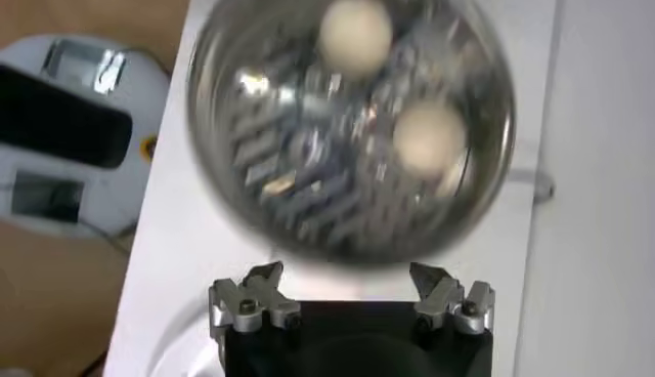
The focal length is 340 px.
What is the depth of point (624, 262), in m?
0.535
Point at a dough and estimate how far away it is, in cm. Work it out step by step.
Location: (355, 34)
Opposite edges: (319, 39), (391, 39)
Size in the image = 391 - 319 = 72 px
Real size ≈ 7.4 cm
Depth = focal length * real size / size in the image = 340 * 7.4 / 72 = 34.9 cm
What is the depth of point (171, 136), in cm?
47.7
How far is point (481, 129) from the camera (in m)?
0.328
